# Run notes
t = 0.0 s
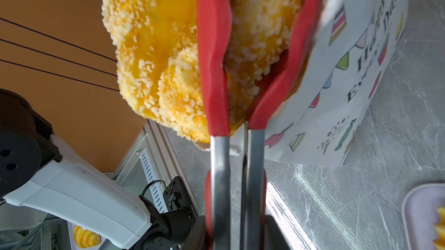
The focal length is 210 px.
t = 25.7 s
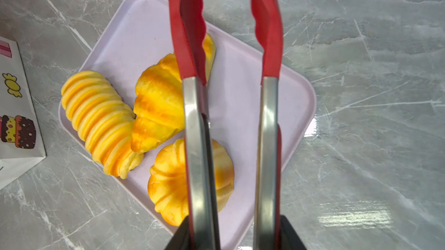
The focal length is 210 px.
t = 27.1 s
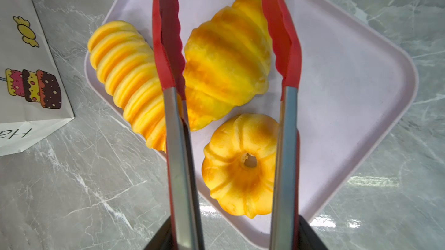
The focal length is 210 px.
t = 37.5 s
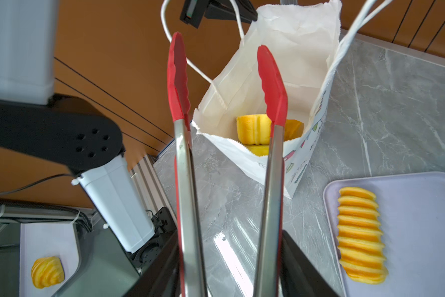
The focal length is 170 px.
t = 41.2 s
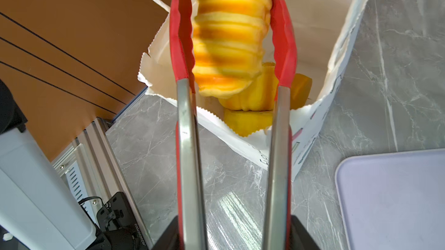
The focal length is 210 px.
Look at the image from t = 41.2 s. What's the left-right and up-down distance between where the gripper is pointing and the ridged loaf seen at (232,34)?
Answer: Go 0.3 centimetres left and 7.0 centimetres up.
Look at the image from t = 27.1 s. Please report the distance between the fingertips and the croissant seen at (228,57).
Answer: Distance is 11.3 centimetres.
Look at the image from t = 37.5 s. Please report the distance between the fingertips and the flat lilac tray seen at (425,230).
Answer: I estimate 39.7 centimetres.
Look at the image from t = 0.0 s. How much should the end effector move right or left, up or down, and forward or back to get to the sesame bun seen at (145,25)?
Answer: Shift 4.3 centimetres left, 7.8 centimetres up and 3.8 centimetres forward.
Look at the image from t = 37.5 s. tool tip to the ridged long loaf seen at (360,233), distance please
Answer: I'd put it at 31.0 centimetres.
